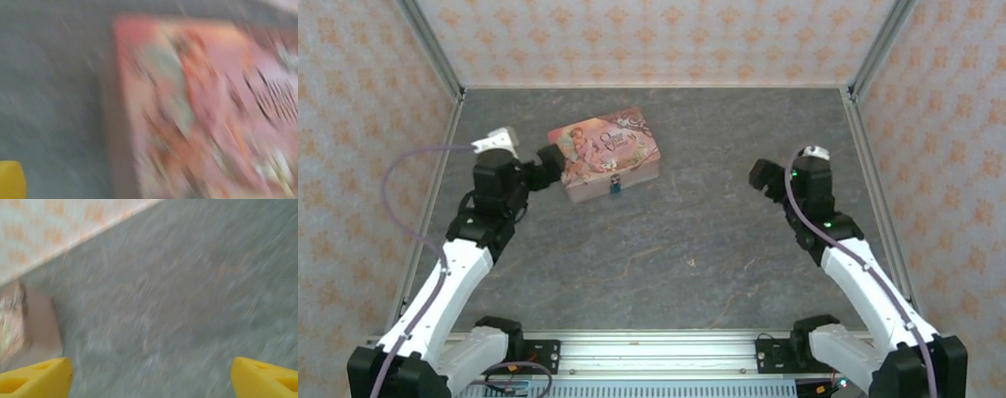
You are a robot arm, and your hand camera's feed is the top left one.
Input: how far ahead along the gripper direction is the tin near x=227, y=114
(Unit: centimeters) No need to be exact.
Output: 16
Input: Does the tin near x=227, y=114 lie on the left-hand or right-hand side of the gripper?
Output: right
